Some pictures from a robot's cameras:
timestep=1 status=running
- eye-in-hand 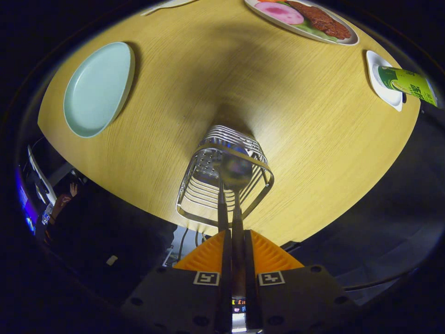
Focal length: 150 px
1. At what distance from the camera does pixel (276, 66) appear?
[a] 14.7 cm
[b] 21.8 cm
[a] 14.7 cm
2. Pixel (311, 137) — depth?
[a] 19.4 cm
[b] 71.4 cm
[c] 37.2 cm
[a] 19.4 cm
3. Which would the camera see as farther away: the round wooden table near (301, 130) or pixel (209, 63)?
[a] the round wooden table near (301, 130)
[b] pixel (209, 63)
[a] the round wooden table near (301, 130)
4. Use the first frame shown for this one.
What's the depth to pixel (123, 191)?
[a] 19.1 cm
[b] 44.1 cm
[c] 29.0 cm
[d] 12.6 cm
[c] 29.0 cm
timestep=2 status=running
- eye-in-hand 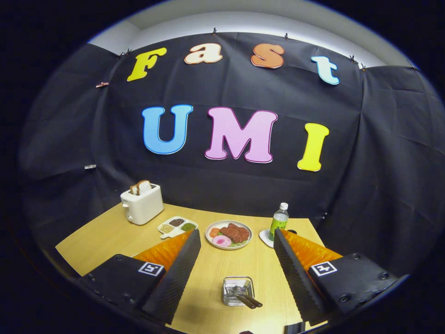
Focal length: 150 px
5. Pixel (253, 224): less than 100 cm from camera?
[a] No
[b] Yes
[b] Yes
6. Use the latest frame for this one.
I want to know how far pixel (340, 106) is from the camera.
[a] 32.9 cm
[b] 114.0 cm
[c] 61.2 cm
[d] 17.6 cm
[c] 61.2 cm
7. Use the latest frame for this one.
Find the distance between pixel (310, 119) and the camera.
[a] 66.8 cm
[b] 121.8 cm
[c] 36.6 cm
[a] 66.8 cm
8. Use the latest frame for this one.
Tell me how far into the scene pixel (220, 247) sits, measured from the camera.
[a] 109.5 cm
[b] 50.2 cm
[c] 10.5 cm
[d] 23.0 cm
[b] 50.2 cm
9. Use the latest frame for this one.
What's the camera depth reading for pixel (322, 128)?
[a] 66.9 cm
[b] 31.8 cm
[a] 66.9 cm
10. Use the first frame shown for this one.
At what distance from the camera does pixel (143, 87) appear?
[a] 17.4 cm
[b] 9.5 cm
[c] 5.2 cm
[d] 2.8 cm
[a] 17.4 cm
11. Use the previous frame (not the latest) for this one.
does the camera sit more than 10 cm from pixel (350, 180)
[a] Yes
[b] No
[a] Yes
